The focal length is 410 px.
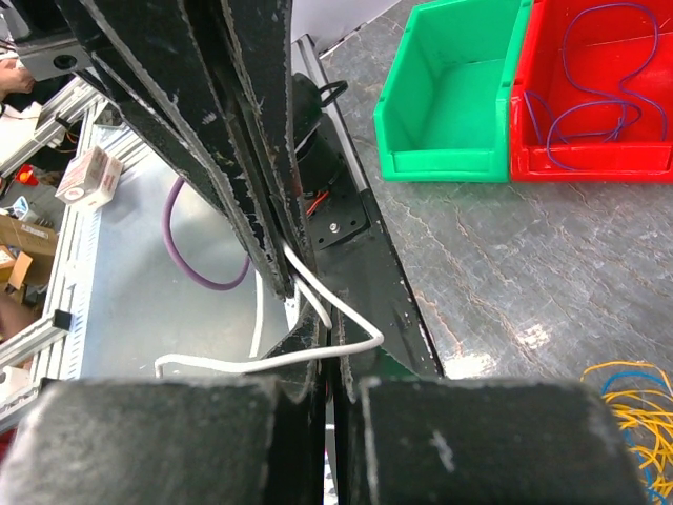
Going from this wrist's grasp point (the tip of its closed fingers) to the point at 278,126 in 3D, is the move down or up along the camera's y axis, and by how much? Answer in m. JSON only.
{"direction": "up", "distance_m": 0.046}

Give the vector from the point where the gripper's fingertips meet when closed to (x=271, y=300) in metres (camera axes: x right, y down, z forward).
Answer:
(-0.066, 0.033, 0.297)

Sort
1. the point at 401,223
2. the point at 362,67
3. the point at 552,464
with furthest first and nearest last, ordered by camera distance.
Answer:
1. the point at 362,67
2. the point at 401,223
3. the point at 552,464

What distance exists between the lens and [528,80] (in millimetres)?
314

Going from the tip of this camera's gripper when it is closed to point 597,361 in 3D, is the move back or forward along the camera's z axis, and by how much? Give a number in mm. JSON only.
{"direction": "forward", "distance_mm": 130}

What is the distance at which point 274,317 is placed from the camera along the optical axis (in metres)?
0.43

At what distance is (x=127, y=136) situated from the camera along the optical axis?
80.9 centimetres

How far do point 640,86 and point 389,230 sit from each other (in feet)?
0.81

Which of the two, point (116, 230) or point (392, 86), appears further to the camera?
point (116, 230)

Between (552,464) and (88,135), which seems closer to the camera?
(552,464)

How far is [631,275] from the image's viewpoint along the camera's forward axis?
0.29 m

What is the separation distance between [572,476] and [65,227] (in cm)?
92.3

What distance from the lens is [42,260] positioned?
2.15 metres

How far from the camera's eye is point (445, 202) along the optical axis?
39.5 cm

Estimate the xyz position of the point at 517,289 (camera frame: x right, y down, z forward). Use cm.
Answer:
(14.6, 2.9, 32.6)

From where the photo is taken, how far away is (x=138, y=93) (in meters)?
0.10

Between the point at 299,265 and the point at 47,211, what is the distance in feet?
9.96

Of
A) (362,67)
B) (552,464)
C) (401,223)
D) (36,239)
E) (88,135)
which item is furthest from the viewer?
(36,239)

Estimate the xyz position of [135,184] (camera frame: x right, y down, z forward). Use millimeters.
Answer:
(-350, -120, 717)

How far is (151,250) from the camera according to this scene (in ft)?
1.97

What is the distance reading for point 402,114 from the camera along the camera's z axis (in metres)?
0.41

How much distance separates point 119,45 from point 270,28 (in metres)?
0.03

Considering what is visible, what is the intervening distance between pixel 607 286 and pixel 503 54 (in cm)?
26.8

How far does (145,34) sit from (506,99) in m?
0.30

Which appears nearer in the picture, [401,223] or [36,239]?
[401,223]

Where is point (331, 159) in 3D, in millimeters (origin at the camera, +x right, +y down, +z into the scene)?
(-3, -103, 451)

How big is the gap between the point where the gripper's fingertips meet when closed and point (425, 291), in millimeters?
232
